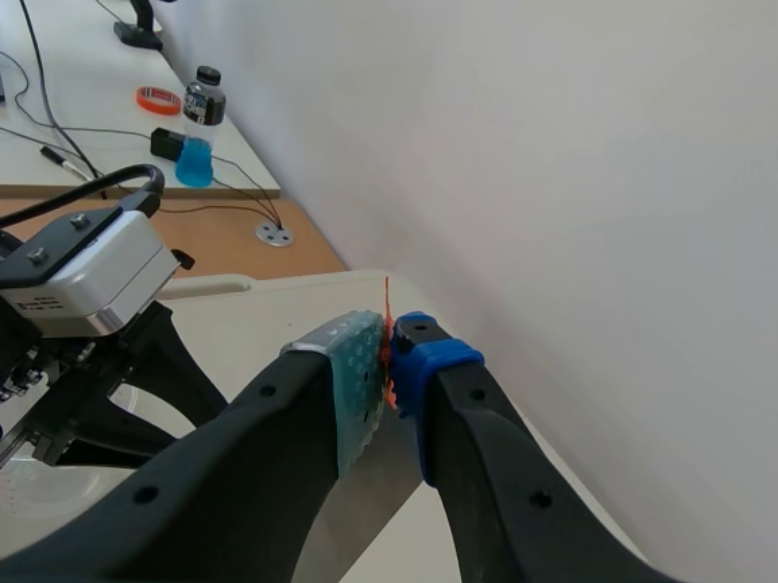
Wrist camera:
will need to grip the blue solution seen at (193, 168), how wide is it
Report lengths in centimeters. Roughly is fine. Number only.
6

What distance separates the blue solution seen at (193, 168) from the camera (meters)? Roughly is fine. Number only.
1.02

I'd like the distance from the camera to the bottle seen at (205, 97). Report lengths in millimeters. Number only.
914

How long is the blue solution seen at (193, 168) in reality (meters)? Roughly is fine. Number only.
0.09

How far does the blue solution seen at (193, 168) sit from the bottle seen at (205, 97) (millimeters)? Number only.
157

